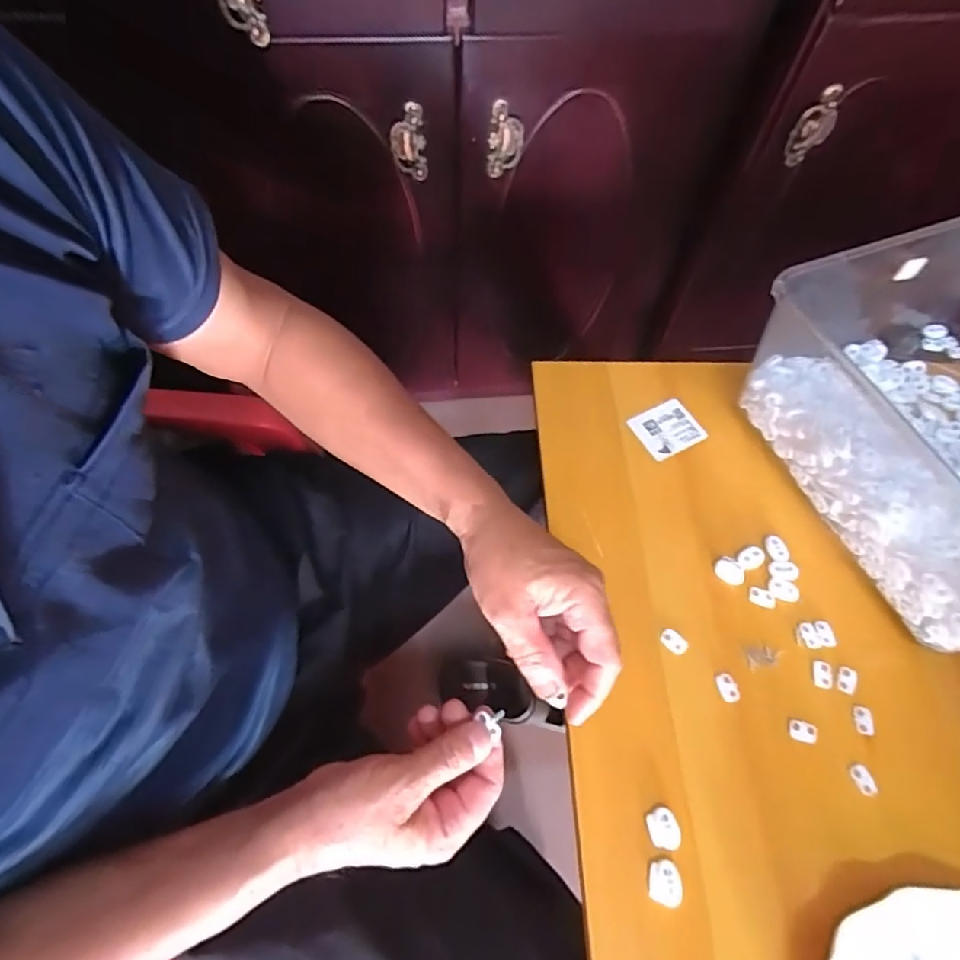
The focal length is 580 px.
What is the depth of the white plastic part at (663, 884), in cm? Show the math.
Endpoints: (665, 858), (665, 907)
True size ≈ 3.1 cm
Size in the image = 907 - 858 = 49 px
Depth = focal length × true size / size in the image = 580 × 3.1 / 49 = 36.7 cm
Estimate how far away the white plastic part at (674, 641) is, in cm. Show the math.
Endpoints: (661, 632), (686, 652)
True size ≈ 2.4 cm
Size in the image = √((686 - 661)² + (652 - 632)²) = 32 px
Depth = focal length × true size / size in the image = 580 × 2.4 / 32 = 43.5 cm
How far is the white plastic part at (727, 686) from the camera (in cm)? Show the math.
Endpoints: (721, 672), (735, 703)
True size ≈ 2.5 cm
Size in the image = √((735 - 721)² + (703 - 672)²) = 34 px
Depth = focal length × true size / size in the image = 580 × 2.5 / 34 = 42.6 cm
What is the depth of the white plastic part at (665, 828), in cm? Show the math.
Endpoints: (663, 806), (663, 850)
True size ≈ 2.9 cm
Size in the image = 850 - 806 = 44 px
Depth = focal length × true size / size in the image = 580 × 2.9 / 44 = 38.2 cm
